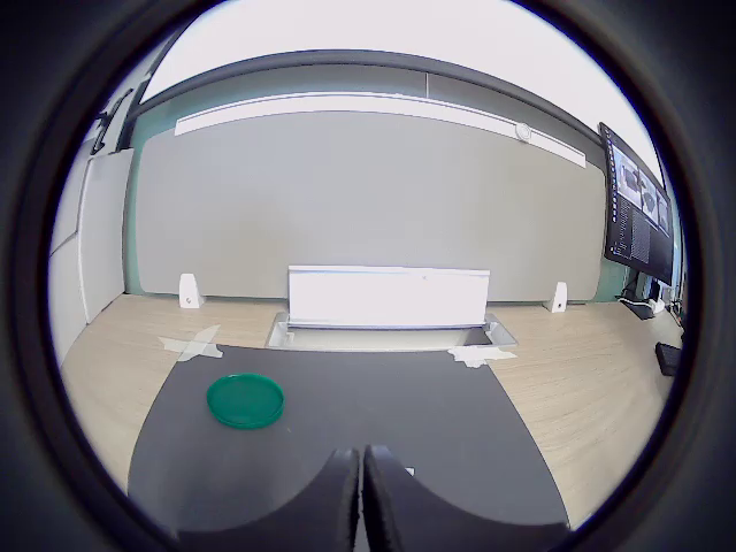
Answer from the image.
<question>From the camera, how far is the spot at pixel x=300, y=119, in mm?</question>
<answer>Around 400 millimeters</answer>
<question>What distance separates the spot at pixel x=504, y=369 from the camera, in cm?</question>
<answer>Around 36.7 centimeters</answer>
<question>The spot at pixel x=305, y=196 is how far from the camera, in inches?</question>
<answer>Around 17.5 inches</answer>
